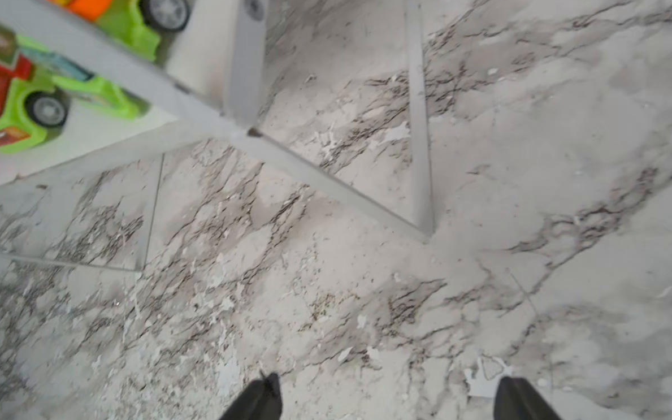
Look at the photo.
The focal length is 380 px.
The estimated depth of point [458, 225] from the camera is 22.7 centimetres.
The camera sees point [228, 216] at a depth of 33.7 centimetres.
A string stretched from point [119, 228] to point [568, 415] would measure 41.9 centimetres.
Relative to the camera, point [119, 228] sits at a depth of 42.0 centimetres.
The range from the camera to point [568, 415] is 17.8 centimetres.
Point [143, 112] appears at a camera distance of 12.4 centimetres.
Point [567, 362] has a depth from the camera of 18.2 centimetres.
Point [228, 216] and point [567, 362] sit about 26.6 centimetres from each other.
